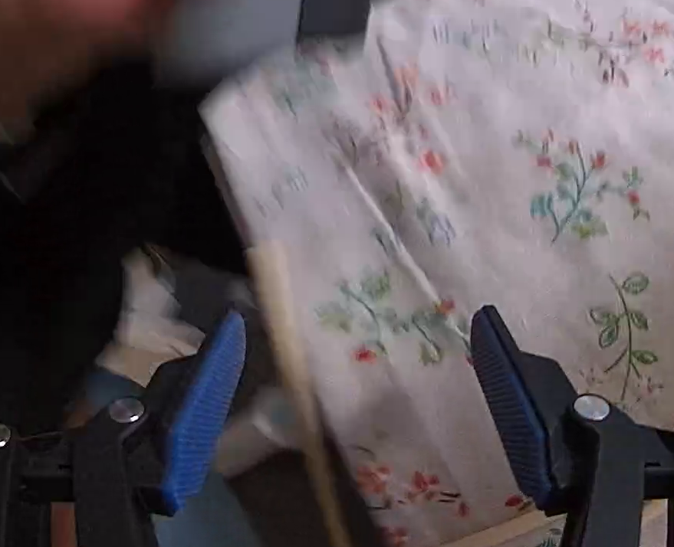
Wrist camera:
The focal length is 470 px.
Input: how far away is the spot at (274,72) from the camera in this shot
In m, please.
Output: Approximately 0.196 m.
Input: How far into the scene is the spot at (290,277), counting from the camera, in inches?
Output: Approximately 6.3 in.
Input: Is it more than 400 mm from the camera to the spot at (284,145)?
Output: No.
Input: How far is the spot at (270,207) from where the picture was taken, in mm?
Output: Approximately 170 mm.
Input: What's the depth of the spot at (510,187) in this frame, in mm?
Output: Approximately 153 mm.
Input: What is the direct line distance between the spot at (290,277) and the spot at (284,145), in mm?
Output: Approximately 55 mm.
